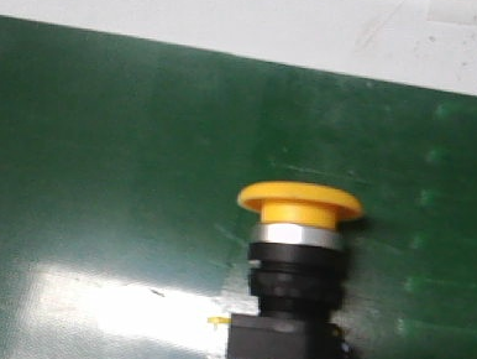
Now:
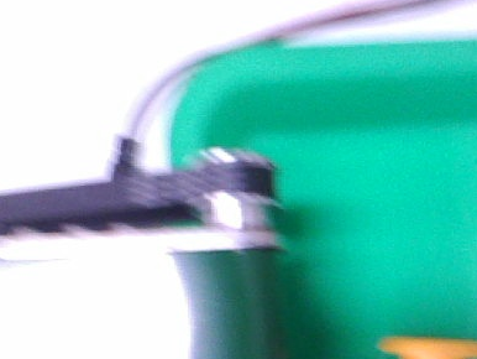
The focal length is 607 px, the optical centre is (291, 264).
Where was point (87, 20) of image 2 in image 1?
out of view
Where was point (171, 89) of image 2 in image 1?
out of view
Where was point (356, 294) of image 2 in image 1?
out of view
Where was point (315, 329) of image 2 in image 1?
out of view
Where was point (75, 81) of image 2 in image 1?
out of view
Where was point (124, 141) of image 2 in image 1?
out of view
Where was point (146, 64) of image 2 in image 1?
out of view
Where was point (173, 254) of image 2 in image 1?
out of view
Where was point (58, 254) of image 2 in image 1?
out of view
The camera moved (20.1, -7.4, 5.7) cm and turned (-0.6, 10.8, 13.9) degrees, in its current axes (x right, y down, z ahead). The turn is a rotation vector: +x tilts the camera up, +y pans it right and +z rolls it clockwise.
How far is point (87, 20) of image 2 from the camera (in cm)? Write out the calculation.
In image 1: out of view, so can't triangulate
Depth ≈ 25.6 cm
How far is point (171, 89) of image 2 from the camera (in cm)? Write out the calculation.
In image 1: out of view, so can't triangulate
Depth ≈ 25.3 cm
